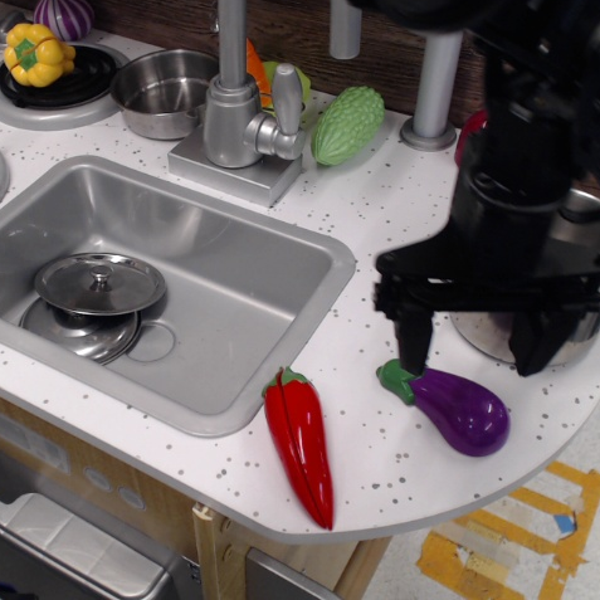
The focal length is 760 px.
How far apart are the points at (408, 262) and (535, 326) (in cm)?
7.4
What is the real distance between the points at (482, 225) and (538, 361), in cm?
9.0
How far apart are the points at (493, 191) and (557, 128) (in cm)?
3.4
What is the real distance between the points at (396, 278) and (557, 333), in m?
0.075
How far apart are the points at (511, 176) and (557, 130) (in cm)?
2.6
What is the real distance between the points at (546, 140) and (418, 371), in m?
0.135
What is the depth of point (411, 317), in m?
0.336
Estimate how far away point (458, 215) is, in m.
0.337
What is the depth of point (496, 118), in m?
0.281
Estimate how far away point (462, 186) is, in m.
0.330
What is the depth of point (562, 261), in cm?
32.9
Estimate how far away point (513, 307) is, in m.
0.344
